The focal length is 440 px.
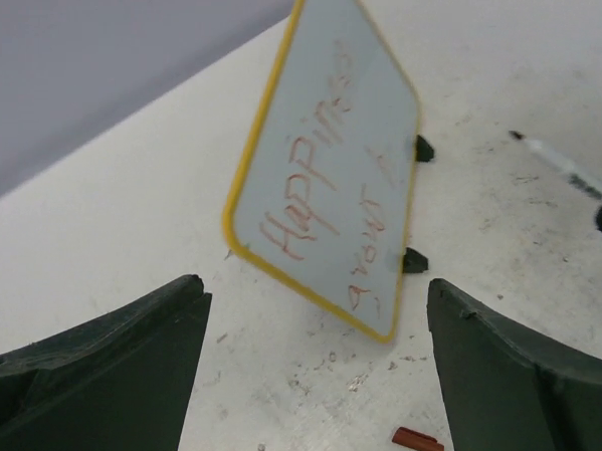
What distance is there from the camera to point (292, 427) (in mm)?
380

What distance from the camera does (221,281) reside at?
0.467 m

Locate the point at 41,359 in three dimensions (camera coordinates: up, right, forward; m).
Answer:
(-0.023, -0.045, 0.078)

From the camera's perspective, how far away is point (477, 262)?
425mm

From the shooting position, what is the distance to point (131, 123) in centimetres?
61.8

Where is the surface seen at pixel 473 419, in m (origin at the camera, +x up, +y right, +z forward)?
(-0.044, 0.040, 0.096)

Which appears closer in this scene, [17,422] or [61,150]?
[17,422]

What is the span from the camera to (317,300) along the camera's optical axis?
0.302 m

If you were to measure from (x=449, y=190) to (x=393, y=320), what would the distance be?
17.1 centimetres

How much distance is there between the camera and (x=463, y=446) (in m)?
0.104

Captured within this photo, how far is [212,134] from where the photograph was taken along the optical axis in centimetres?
58.0

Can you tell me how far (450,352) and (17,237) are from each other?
58.0cm

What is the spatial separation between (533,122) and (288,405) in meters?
0.418

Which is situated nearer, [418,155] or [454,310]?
[454,310]

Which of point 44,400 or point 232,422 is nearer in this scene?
point 44,400

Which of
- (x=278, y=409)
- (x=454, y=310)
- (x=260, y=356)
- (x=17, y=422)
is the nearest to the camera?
(x=17, y=422)

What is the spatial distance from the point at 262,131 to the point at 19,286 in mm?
393

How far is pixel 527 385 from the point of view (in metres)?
0.068

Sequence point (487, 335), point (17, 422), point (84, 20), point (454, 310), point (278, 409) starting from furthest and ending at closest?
point (84, 20), point (278, 409), point (454, 310), point (487, 335), point (17, 422)

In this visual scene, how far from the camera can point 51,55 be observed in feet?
1.748

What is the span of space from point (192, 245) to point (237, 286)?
0.258ft

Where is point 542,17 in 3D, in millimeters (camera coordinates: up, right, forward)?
(289, 335, 585)

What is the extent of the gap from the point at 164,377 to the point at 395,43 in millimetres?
602
